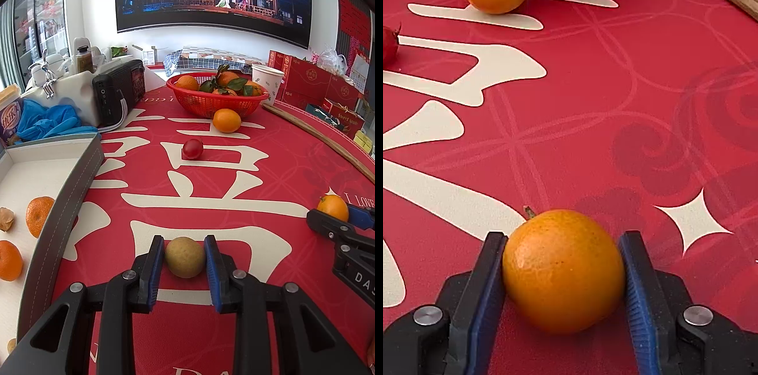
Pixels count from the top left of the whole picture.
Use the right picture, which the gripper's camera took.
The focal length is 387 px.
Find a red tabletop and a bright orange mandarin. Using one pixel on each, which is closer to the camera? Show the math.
Red tabletop: at (717, 116), depth: about 16.7 cm
Bright orange mandarin: at (564, 270), depth: about 9.3 cm
Compare the depths: 9.3 < 16.7
Closer: bright orange mandarin
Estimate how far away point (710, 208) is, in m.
0.138
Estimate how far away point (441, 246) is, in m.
0.129
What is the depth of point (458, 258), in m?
0.126
